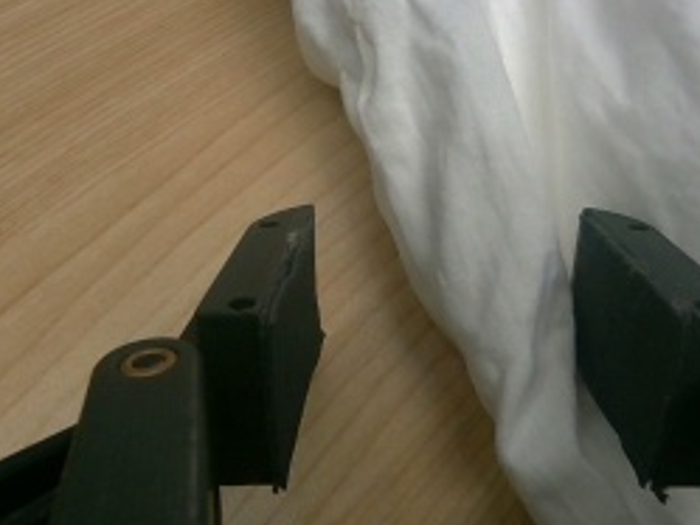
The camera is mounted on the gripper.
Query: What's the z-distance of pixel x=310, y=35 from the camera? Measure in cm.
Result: 14.6 centimeters
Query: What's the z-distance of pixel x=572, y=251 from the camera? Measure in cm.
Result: 11.1 centimeters
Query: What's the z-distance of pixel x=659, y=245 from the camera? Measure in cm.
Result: 8.6 centimeters
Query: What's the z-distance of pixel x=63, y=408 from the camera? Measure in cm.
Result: 11.5 centimeters
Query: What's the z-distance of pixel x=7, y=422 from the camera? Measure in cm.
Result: 11.5 centimeters
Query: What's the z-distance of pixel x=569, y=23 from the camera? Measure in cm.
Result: 14.3 centimeters
